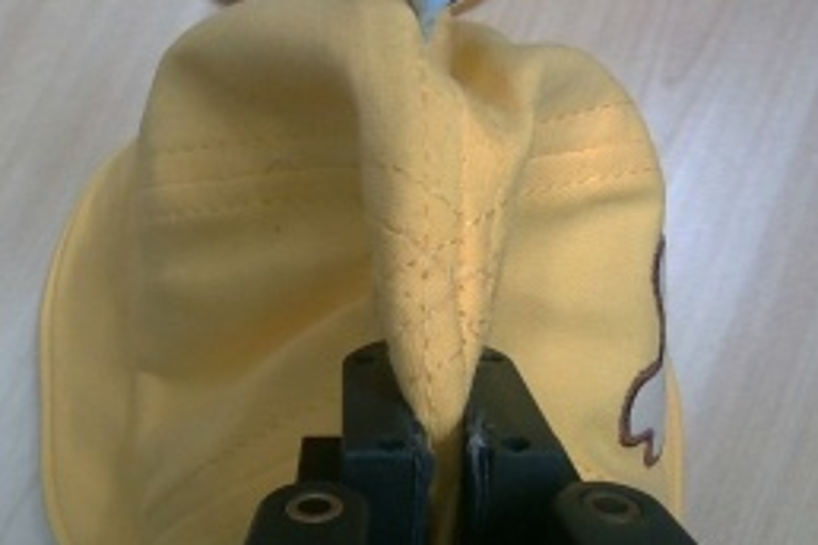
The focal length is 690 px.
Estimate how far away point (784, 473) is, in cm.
21.1
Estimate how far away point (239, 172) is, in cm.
13.9
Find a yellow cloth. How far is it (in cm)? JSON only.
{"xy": [378, 185], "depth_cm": 9.0}
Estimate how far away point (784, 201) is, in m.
0.219
